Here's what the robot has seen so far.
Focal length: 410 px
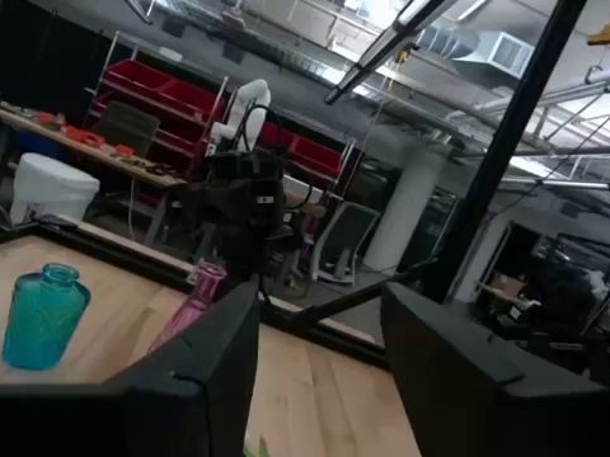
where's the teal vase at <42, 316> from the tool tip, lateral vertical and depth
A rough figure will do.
Should be 25 centimetres to the left, 15 centimetres down and 24 centimetres forward.
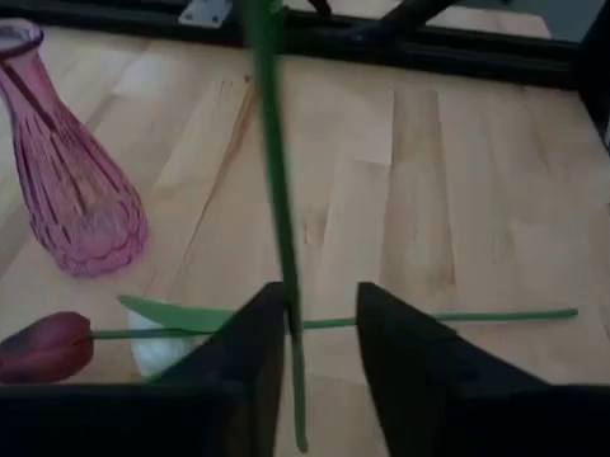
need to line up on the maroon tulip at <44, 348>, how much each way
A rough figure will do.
Shift 13 centimetres to the left and 7 centimetres down.
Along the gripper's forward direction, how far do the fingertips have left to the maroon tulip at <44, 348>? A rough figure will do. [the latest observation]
7 centimetres or so.
